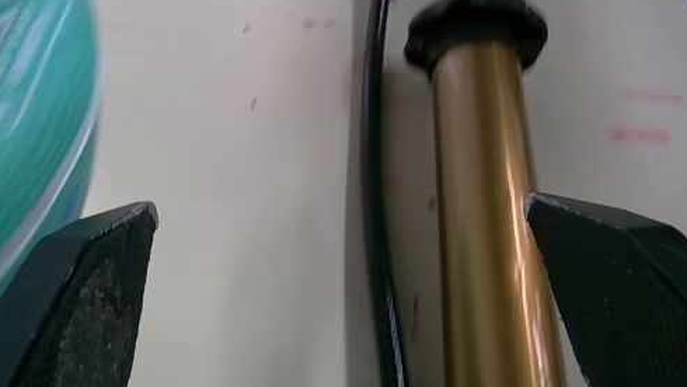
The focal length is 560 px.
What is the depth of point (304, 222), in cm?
17.3
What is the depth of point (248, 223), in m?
0.172
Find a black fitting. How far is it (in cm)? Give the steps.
Position in the image: (468, 16)
Opposite edges: (410, 35), (545, 27)
Apparent size = √((545 - 410)² + (35 - 27)²) = 135 px
Actual size ≈ 4.3 cm
Distance from the camera = focal length × actual size / apparent size = 560 × 4.3 / 135 = 17.8 cm
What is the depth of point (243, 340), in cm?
15.5
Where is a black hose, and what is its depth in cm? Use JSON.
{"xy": [394, 379], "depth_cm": 14.4}
